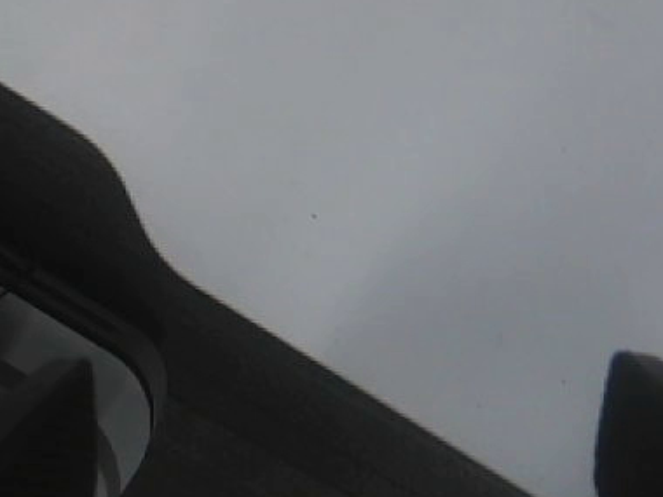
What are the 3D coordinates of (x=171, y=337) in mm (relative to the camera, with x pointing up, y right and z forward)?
(-102, -185, 1023)

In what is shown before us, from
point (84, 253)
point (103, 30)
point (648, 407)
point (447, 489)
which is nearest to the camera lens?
point (648, 407)

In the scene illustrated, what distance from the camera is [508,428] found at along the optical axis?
322 mm

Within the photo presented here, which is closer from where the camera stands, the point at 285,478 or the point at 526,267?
the point at 526,267

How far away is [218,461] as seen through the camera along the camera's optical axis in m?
1.05

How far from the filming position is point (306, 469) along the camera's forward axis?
1057mm

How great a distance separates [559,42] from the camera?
1.040 ft

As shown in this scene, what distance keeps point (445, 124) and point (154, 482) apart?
84.6 centimetres

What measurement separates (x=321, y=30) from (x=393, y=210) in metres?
0.07

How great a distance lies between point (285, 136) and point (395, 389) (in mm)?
100

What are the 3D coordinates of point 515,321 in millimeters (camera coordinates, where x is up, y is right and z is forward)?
(-27, 68, 321)

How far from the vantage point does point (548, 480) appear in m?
0.32

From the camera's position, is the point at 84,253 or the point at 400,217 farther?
the point at 84,253

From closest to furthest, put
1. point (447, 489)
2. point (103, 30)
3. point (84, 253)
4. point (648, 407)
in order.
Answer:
1. point (648, 407)
2. point (103, 30)
3. point (84, 253)
4. point (447, 489)

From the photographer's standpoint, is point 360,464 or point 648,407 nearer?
point 648,407

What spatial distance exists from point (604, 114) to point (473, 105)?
1.94 inches

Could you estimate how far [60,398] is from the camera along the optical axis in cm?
10.6

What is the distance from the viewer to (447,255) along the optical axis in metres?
0.32

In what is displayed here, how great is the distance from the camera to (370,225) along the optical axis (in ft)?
1.03

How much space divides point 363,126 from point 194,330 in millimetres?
743

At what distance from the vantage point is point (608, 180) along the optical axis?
0.32 metres

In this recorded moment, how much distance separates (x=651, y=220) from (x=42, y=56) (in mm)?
228

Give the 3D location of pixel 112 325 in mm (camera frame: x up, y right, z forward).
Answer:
(-62, -179, 723)
